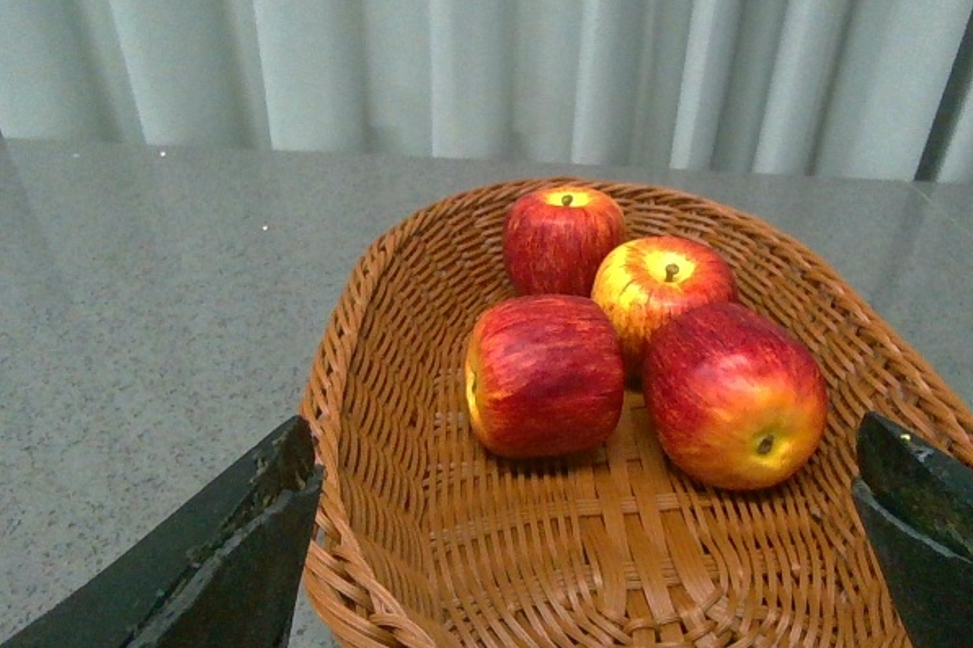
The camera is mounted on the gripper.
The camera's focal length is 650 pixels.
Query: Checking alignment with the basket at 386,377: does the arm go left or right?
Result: Left
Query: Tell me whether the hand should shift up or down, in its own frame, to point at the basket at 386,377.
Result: Down
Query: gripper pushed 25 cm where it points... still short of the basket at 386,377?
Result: No
